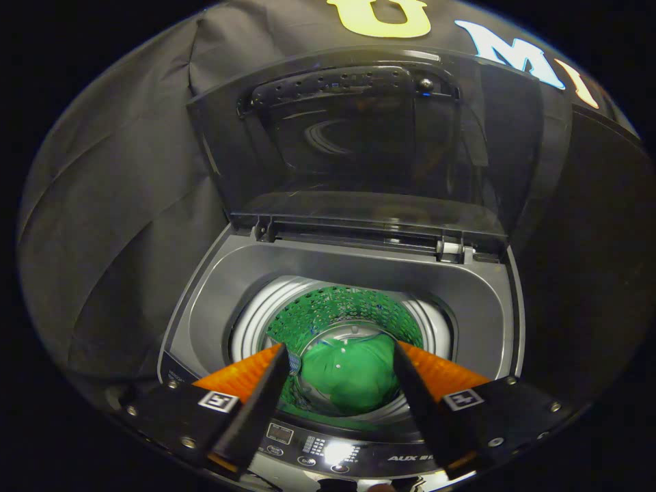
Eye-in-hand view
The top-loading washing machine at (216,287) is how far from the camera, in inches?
Around 10.4 in

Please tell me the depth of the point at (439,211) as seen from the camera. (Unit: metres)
Around 0.219 m

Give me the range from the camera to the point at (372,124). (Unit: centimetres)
Around 16.6 cm

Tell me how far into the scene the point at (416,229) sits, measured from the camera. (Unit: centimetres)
Around 23.7 cm

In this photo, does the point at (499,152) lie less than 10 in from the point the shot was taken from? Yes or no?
Yes

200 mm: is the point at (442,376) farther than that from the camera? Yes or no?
No

